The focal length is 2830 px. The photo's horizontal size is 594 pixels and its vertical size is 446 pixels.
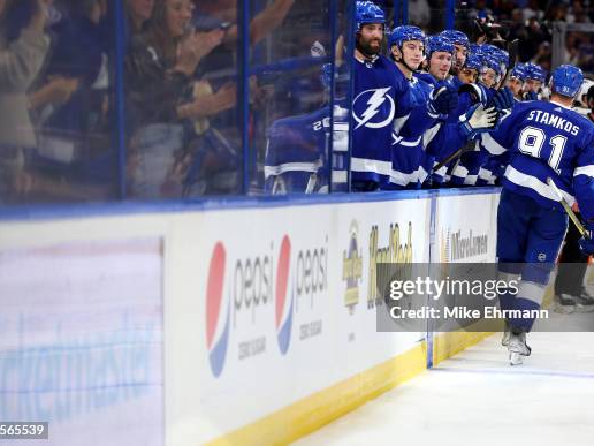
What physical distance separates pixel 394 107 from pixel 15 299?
295 inches

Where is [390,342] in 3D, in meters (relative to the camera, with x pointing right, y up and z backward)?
(0.44, -0.56, -13.22)

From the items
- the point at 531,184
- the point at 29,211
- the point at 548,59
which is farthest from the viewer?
the point at 548,59

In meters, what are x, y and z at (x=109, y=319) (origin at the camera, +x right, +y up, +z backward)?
(-0.51, -0.26, -7.72)

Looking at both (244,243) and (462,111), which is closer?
(244,243)

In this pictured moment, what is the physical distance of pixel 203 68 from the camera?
30.4ft

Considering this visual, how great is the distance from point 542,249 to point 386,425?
414 cm

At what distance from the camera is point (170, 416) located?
8.35 m

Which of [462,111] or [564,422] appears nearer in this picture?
[564,422]

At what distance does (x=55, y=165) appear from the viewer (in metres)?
7.63

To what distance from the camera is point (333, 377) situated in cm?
1151

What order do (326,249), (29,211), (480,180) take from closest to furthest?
(29,211) < (326,249) < (480,180)

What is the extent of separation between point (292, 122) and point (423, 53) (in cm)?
412

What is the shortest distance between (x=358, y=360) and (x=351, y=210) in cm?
71

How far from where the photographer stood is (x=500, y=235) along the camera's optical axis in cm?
1553

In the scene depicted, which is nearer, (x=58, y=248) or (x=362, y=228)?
(x=58, y=248)

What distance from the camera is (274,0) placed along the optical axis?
10372mm

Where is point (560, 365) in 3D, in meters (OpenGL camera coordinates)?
(1.39, -0.76, -14.98)

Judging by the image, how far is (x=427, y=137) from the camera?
16.1m

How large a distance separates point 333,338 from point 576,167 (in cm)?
388

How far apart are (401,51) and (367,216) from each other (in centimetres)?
280

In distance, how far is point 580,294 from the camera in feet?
66.2

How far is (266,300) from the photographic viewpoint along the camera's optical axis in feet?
32.5
